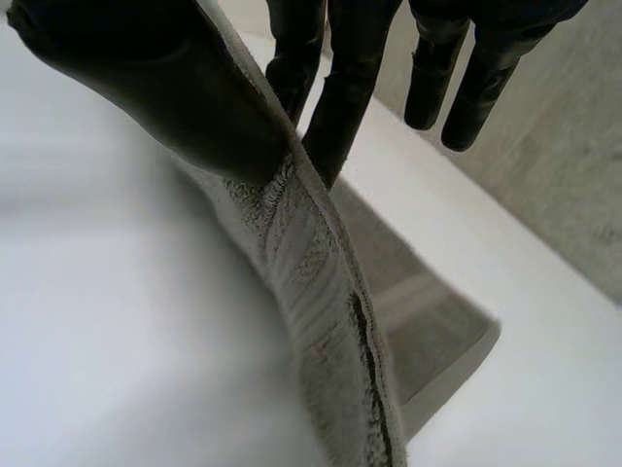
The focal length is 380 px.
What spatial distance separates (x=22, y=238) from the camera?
0.267m

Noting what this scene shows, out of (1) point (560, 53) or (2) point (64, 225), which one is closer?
(2) point (64, 225)

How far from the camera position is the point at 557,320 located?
0.487m

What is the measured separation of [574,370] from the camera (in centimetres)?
42.8

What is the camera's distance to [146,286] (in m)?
0.273

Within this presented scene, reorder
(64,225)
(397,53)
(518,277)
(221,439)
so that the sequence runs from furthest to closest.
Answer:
(397,53) > (518,277) > (64,225) > (221,439)

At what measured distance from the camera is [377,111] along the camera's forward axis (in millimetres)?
825

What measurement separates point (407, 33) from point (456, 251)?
539 mm

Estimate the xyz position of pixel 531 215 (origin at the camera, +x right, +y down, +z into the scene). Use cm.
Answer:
(39.2, -2.6, 66.8)

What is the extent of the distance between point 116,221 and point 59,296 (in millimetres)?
76

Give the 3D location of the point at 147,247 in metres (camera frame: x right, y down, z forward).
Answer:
(-0.124, 0.013, 0.296)

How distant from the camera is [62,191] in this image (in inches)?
12.18

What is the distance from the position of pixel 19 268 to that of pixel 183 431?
6.03 inches

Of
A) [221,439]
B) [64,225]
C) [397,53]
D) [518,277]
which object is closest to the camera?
[221,439]

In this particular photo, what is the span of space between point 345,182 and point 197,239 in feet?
0.887

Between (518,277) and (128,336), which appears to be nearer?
(128,336)

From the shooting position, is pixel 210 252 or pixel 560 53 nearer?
pixel 210 252

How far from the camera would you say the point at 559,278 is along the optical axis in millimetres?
576

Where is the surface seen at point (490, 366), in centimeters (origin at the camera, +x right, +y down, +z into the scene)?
(18.1, 13.5, 37.7)

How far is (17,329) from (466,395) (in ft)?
1.139

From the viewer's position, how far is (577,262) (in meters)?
0.623

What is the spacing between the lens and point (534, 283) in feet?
1.746

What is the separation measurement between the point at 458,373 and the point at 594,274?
413mm
